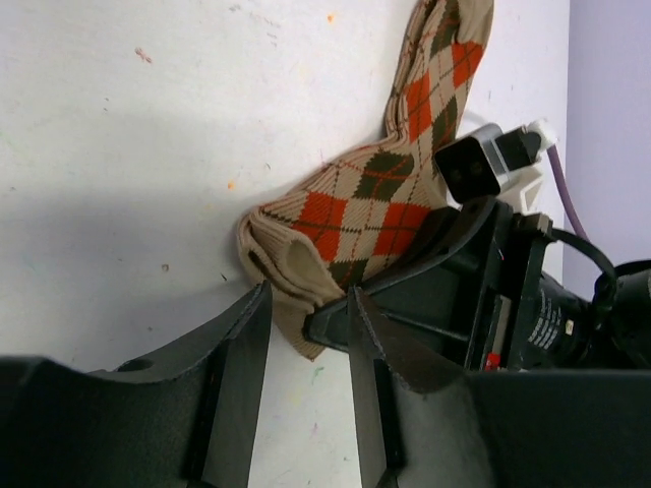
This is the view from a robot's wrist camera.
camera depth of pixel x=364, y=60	22.7 cm
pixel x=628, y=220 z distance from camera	55.6 cm
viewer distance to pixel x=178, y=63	14.8 cm
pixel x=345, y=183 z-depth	20.6 cm
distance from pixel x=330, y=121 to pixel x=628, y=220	55.0 cm
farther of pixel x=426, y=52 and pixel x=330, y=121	Pixel x=426, y=52
